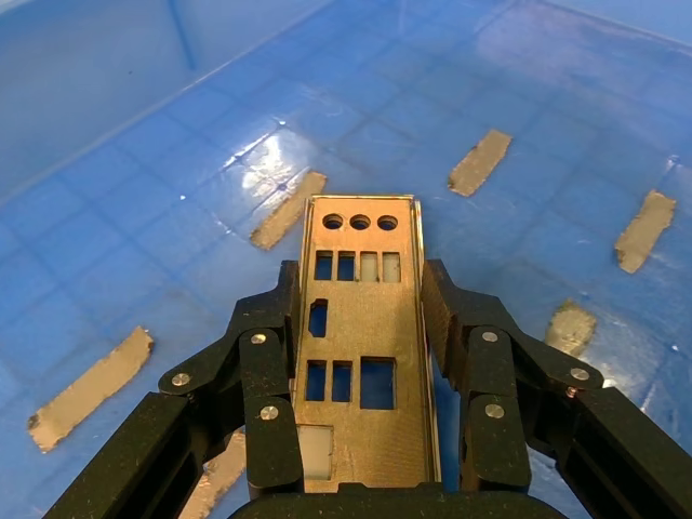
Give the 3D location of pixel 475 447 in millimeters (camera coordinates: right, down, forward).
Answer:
(23, 33, 83)

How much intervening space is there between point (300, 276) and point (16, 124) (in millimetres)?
148

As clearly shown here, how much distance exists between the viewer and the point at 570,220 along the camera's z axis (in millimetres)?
200

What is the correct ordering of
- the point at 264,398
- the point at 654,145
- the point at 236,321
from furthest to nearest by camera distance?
the point at 654,145 → the point at 236,321 → the point at 264,398

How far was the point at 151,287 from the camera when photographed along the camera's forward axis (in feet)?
0.607

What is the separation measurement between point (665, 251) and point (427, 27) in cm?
18.9

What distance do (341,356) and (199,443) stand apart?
2.56 inches

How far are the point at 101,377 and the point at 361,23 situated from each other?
9.93 inches

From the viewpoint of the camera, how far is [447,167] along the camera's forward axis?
0.723ft

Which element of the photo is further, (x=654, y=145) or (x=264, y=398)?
(x=654, y=145)

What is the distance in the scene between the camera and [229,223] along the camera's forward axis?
204mm

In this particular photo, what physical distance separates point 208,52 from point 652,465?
0.882ft

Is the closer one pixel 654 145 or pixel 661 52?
pixel 654 145

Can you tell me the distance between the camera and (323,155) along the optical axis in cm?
22.7

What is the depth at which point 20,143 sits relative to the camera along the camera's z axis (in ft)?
0.685

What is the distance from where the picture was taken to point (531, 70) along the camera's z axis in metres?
0.262

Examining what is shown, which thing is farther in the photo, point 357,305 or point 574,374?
point 357,305

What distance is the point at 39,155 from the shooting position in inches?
8.56

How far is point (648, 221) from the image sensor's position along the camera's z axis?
19.9 cm

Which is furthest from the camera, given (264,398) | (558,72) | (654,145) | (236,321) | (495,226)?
(558,72)

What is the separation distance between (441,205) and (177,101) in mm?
156

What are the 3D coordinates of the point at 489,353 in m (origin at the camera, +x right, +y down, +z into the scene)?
(0.033, 0.022, 0.110)

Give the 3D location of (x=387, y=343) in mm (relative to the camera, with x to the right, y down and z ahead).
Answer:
(14, 29, 161)
